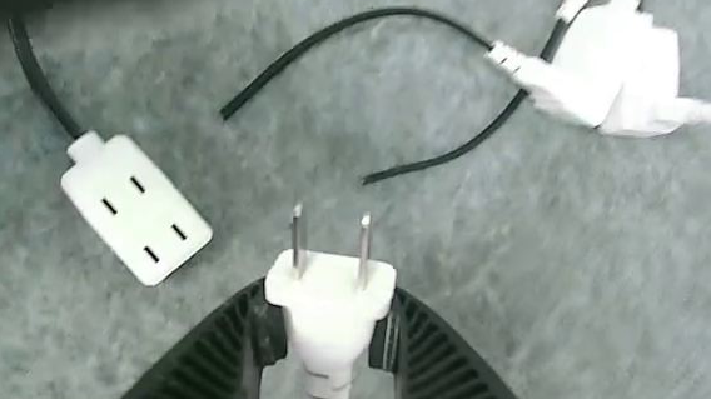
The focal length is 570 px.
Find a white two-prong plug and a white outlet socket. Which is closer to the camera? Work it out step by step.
White two-prong plug: at (329, 307), depth ≈ 12.2 cm
White outlet socket: at (135, 205), depth ≈ 21.0 cm
Depths: 12.2 < 21.0
Answer: white two-prong plug
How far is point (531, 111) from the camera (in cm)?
27.2
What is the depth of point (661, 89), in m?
0.260
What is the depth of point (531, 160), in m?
0.272
